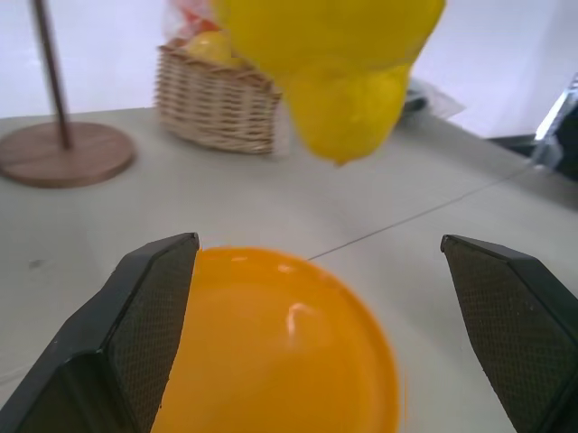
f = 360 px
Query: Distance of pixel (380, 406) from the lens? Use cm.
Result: roughly 21.4 cm
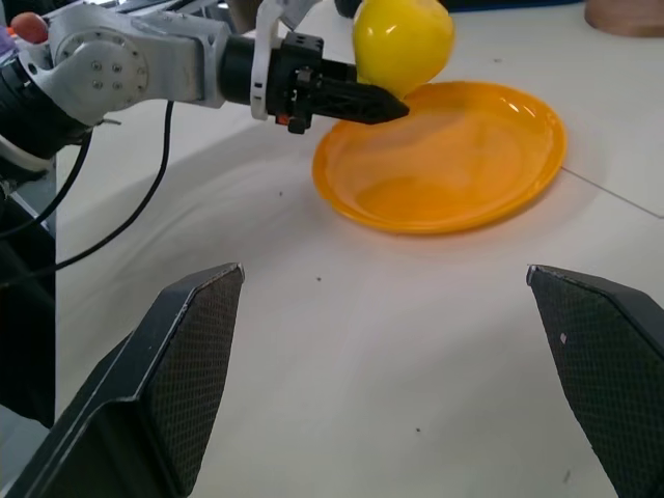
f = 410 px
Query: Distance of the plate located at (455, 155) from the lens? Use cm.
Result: roughly 32.4 cm
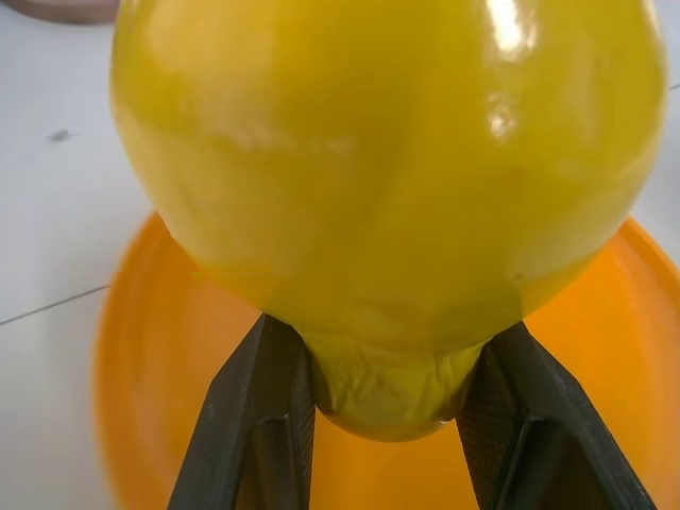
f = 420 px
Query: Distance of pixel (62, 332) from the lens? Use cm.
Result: roughly 14.7 cm
